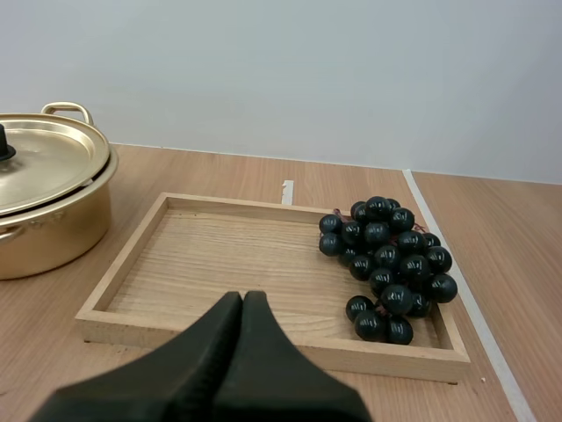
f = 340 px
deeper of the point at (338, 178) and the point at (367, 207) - The point at (338, 178).
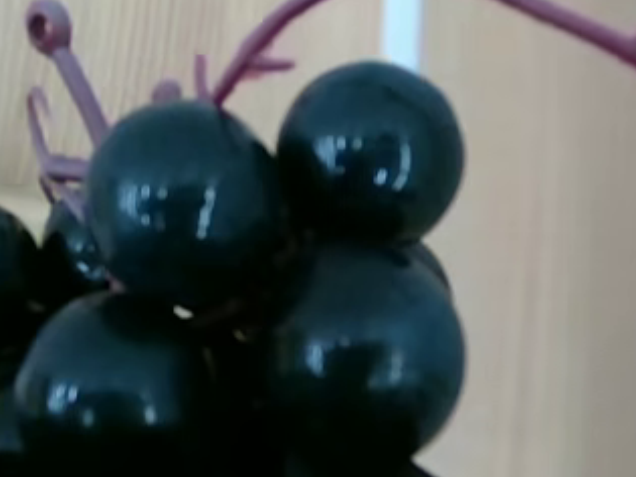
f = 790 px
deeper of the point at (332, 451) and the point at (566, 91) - The point at (566, 91).
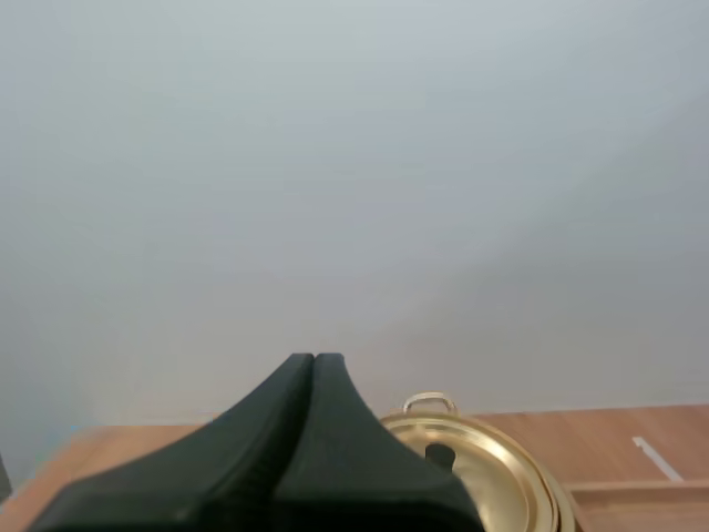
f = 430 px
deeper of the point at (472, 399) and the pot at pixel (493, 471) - The point at (472, 399).
